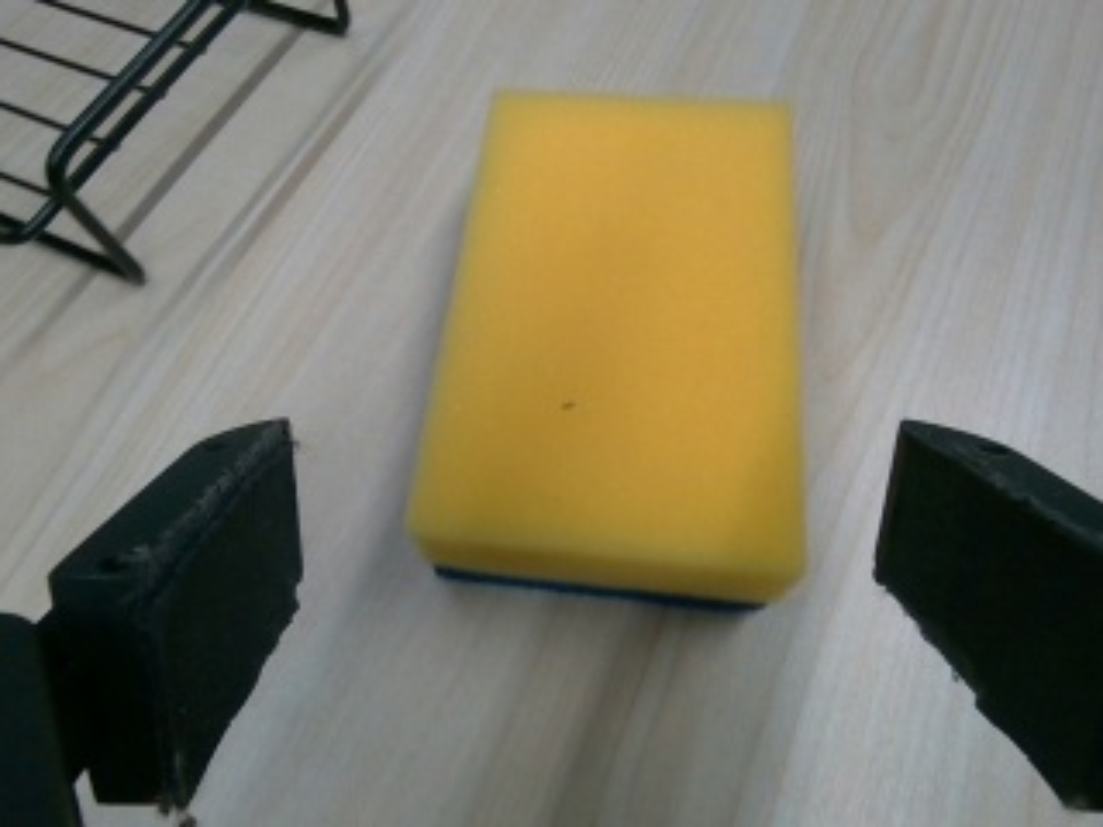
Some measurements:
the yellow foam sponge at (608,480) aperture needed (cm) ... 6.8
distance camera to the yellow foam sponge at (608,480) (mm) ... 132
